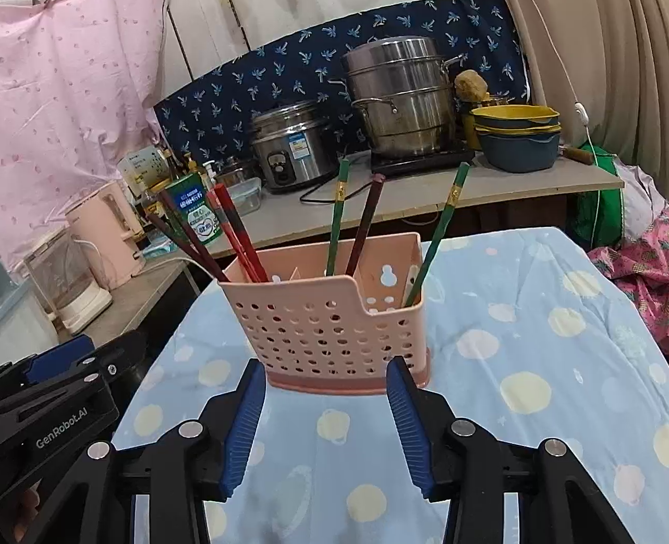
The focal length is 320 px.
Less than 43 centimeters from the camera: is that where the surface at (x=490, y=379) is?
yes
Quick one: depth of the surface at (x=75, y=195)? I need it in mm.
roughly 742 millimeters
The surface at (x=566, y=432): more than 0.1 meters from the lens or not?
yes
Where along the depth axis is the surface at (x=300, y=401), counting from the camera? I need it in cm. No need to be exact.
roughly 33 centimeters
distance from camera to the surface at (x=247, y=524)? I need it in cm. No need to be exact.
roughly 21 centimeters
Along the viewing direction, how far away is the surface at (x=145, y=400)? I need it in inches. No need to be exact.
roughly 15 inches
